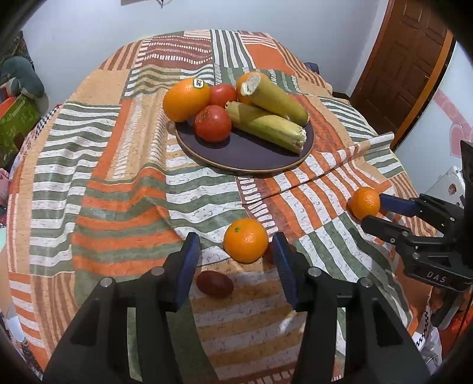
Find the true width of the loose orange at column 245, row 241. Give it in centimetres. about 3.4 cm
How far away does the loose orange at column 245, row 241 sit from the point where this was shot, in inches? about 5.0 in
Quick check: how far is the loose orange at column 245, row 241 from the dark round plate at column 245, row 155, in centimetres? about 11.6 cm
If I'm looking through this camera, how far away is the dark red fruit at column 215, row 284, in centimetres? about 11.7 cm
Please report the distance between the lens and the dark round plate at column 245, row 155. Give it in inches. about 8.4 in
